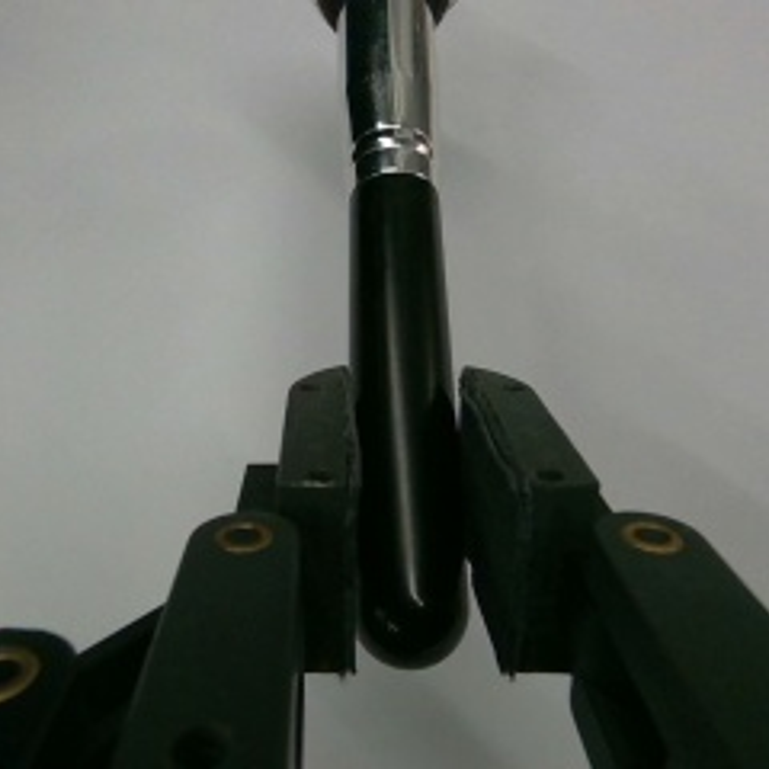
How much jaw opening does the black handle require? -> Something like 0.013 m.
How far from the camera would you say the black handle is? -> Estimated at 0.091 m.
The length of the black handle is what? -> About 0.069 m.
